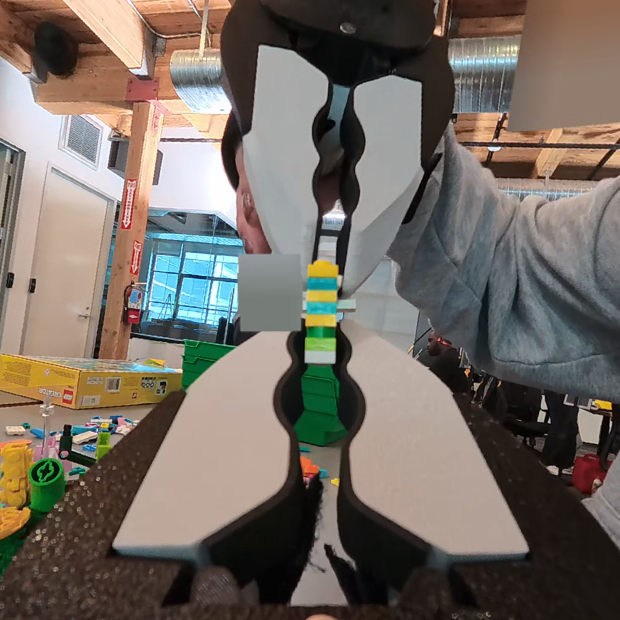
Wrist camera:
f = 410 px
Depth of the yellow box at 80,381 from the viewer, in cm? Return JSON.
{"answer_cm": 62.7}
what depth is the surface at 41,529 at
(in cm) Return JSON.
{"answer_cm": 6.3}
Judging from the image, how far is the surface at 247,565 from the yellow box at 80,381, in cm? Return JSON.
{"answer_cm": 65.9}
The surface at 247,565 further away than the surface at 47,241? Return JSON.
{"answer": false}
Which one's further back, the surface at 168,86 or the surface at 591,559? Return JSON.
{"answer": "surface at 168,86"}
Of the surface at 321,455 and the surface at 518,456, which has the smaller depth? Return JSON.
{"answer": "surface at 518,456"}
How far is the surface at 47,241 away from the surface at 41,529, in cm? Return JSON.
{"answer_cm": 539.0}
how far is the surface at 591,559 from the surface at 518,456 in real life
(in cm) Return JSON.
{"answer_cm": 2.1}
